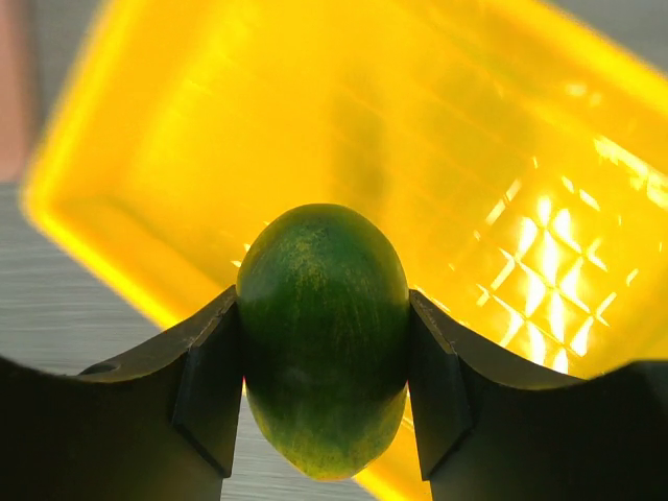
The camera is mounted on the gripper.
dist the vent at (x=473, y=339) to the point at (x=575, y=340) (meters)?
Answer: This photo doesn't show any vent.
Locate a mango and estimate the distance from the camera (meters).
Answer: (x=324, y=324), 0.107 m
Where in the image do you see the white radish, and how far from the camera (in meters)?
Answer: I can't answer that: there isn't a white radish in the photo.
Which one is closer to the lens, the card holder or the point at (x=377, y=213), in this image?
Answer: The camera can't see the card holder from here.
